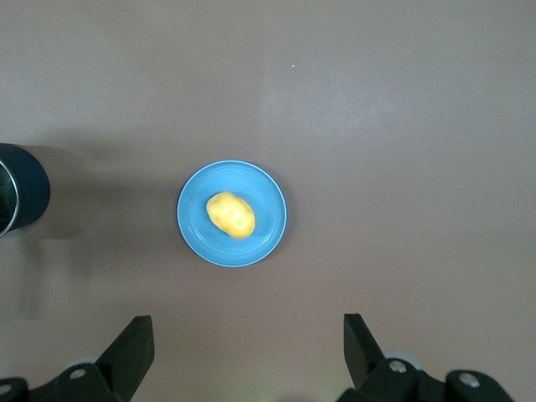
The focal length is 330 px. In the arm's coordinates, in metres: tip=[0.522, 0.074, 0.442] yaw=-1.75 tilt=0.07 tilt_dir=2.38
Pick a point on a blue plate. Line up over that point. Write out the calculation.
Blue plate: at (246, 180)
Spot straight below the gripper: (270, 194)
Gap right in the image: about -0.043 m
Gap up in the image: about 0.026 m
Image right, in the arm's axes = (cos(yaw), sin(yaw)) = (cos(-1.75), sin(-1.75)) = (-0.178, -0.984)
Image up, in the arm's axes = (-sin(yaw), cos(yaw)) = (0.984, -0.178)
Move = gap right * image right + gap up * image up = -0.043 * (-0.178, -0.984) + 0.026 * (0.984, -0.178) = (0.033, 0.038) m
Goal = tip + move = (0.522, 0.074) + (0.033, 0.038) = (0.555, 0.112) m
Distance to move = sqrt(0.033^2 + 0.038^2) = 0.050 m
Lined up before moving (within 0.02 m)? 0.050 >= 0.02, so no
